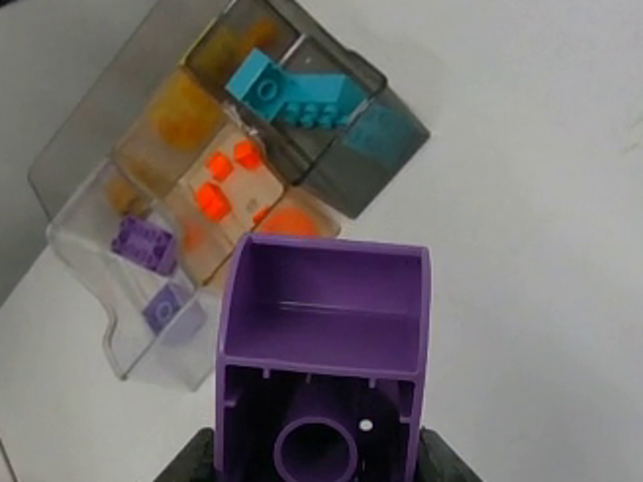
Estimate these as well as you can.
[request] Depth to the point at (530, 171), please. No need to be exact.
[reply] The point at (530, 171) sits about 44cm away.
[request] Please report the distance between the lens and the point at (410, 194). No need to be exact.
[reply] Around 48cm.
[request] What distance is the point at (553, 281) from the camera at? No need to be exact.
[reply] Looks like 41cm.
[request] What's the camera depth reading for the point at (49, 48)? No need to be exact.
[reply] About 68cm.
[request] Judging from the image, how far is the point at (49, 48) from the point at (410, 194)? No need to be exact.
[reply] About 38cm, straight-line.
[request] How far is the point at (324, 42) from me, looking through this camera? No need to be exact.
[reply] Roughly 54cm from the viewpoint.
[request] i need the depth for the point at (106, 277)
No need to be exact.
[reply] Roughly 61cm from the viewpoint.
[request] Need depth of the point at (55, 12) from the camera. No need to be exact.
[reply] The depth is 67cm.
